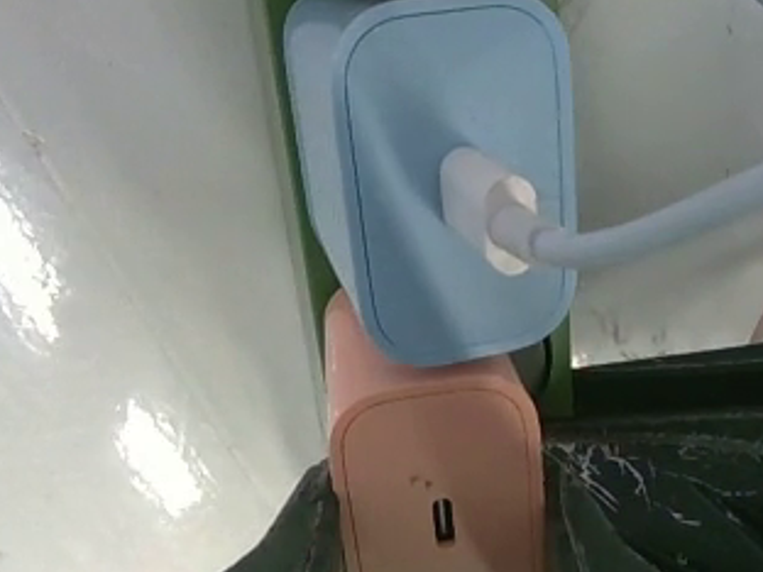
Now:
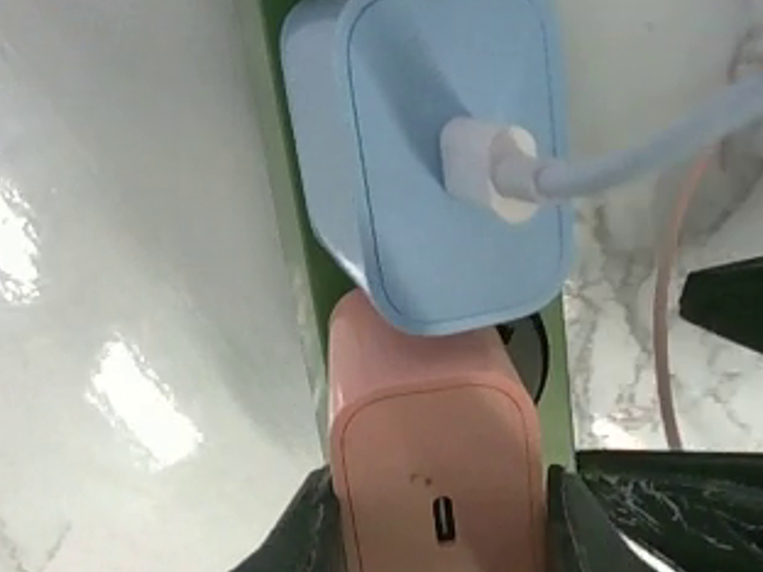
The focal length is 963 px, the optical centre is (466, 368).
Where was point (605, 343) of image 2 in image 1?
hidden
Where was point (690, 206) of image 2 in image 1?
hidden
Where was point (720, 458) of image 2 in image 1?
moved
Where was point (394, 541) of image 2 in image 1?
moved
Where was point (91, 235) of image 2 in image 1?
[129, 369]
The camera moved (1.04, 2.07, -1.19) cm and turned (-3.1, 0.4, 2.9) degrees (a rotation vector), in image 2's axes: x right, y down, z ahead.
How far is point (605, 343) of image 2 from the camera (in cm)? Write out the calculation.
Same point in image 1: hidden, so can't triangulate
Depth ≈ 24.7 cm
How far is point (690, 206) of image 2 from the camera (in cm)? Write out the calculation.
Same point in image 1: hidden, so can't triangulate
Depth ≈ 23.6 cm
